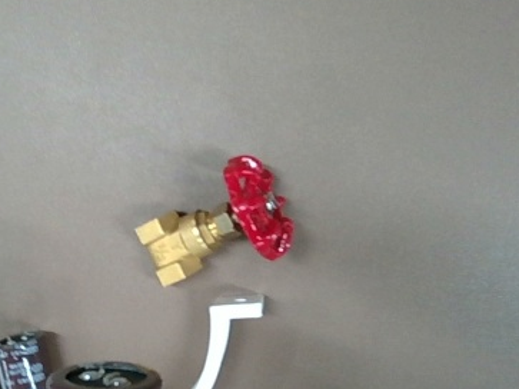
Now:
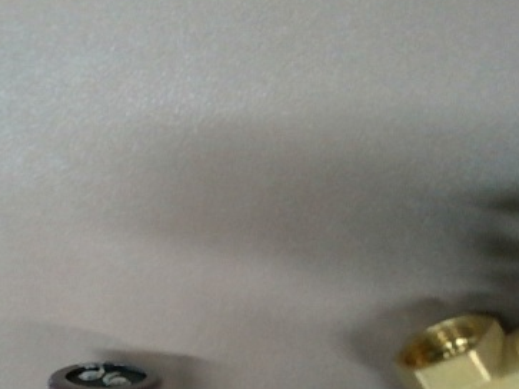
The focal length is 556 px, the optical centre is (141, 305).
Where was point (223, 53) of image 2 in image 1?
[70, 66]
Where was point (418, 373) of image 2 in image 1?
[136, 230]
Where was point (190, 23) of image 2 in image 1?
[56, 49]
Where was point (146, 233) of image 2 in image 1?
[25, 153]
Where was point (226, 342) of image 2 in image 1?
[61, 217]
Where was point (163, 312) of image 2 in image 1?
[30, 197]
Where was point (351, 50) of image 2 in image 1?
[128, 73]
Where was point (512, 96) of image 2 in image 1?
[198, 105]
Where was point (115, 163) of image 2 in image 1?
[13, 114]
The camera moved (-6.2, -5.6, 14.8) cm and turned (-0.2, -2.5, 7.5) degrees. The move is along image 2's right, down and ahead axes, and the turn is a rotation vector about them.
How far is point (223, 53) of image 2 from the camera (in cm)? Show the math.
Match in image 1: (70, 66)
Lens distortion: small
Without the rotation = (70, 66) rotated by (0.2, 2.5, -7.5) degrees = (64, 75)
Shift in x = 64 - 223 = -159 px
Pixels from centre = 64 - 141 = -77 px
Depth = (focal length * move right - pixels from centre * move ahead) / shift = (556 * (-6.2) - (-77) * 14.8) / (-159) = (-3447.2 - (-1139.6)) / (-159) = -2307.6 / (-159) = 14.5 cm
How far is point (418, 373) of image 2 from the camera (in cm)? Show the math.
Match in image 1: (136, 230)
Lens distortion: small
Without the rotation = (136, 230) rotated by (0.2, 2.5, -7.5) degrees = (150, 228)
Shift in x = 150 - 418 = -268 px
Pixels from centre = 150 - 141 = 9 px
Depth = (focal length * move right - pixels from centre * move ahead) / shift = (556 * (-6.2) - 9 * 14.8) / (-268) = (-3447.2 - 133.2) / (-268) = -3580.4 / (-268) = 13.4 cm
